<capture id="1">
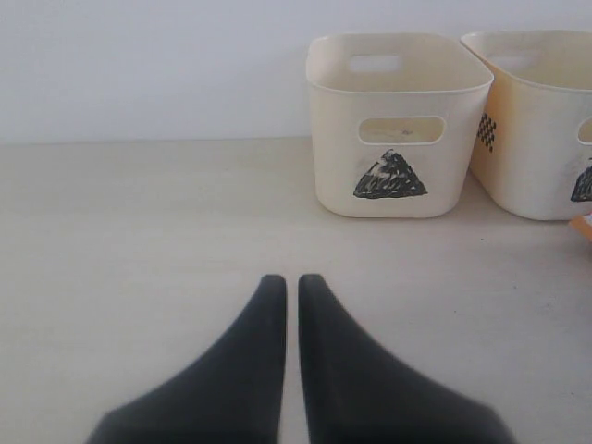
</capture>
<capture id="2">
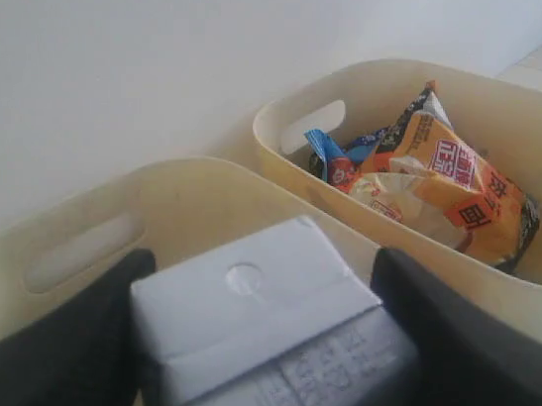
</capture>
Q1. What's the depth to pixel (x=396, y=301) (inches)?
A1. 4.1 inches.

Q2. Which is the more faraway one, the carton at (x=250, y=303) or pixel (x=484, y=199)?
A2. Pixel (x=484, y=199).

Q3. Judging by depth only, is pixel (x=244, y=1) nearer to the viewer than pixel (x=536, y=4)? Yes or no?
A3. Yes.

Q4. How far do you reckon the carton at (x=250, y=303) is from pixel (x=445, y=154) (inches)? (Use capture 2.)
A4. 9.8 inches.

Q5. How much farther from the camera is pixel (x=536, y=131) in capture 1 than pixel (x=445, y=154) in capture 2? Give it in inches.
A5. 5.0 inches.

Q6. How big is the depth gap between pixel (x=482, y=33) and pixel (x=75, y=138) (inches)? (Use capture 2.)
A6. 12.2 inches.

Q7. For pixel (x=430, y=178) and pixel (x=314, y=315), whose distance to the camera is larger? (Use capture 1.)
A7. Pixel (x=430, y=178).

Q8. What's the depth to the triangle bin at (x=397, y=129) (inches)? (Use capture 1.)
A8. 18.7 inches.

